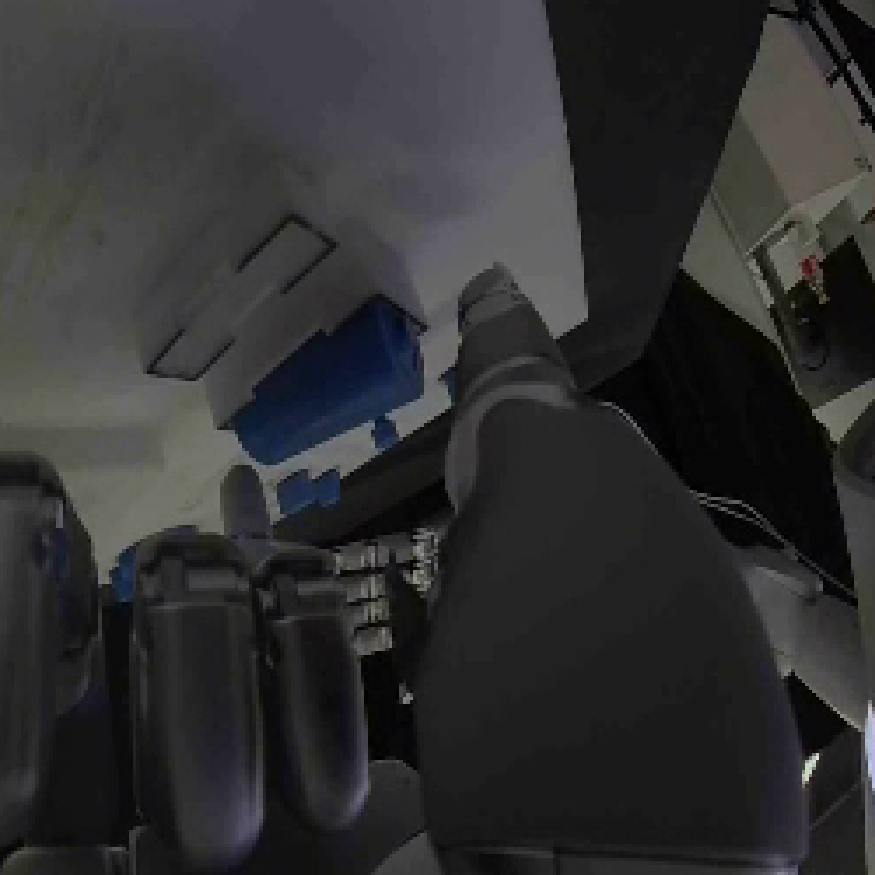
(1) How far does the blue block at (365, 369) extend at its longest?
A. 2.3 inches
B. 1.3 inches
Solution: A
